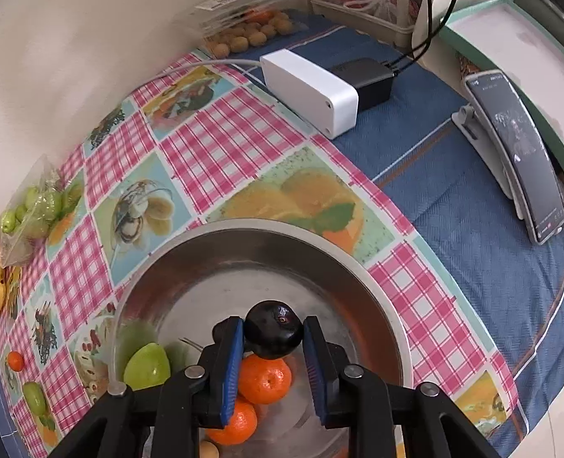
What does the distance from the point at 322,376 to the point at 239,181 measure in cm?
18.8

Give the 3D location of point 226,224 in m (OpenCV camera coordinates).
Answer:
(-0.039, -0.003, 0.179)

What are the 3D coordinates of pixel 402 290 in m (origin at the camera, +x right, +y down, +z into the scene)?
(0.088, 0.043, 0.169)

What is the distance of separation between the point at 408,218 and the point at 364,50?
24.9cm

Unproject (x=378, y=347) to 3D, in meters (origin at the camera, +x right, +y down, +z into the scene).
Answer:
(0.063, 0.074, 0.143)

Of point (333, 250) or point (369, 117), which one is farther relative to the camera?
point (369, 117)

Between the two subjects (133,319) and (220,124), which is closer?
(133,319)

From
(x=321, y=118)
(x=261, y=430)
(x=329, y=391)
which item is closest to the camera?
(x=329, y=391)

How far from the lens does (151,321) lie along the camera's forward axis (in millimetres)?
190

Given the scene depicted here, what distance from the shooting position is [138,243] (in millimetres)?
230

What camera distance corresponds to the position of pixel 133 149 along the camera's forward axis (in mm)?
277

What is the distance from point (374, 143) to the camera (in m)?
0.216

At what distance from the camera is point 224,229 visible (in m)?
0.178

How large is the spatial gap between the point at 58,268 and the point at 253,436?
0.328 metres

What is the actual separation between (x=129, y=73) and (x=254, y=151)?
0.314 meters

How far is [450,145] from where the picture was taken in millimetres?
201

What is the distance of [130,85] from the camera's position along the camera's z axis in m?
0.336

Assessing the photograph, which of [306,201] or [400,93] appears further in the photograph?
[400,93]

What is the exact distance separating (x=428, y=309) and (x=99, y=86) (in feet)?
1.748

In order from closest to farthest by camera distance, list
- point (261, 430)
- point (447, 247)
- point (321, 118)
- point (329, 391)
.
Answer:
point (329, 391) < point (261, 430) < point (447, 247) < point (321, 118)

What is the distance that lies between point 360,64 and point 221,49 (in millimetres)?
210

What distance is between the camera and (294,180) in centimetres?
21.7

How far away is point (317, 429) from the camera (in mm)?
144
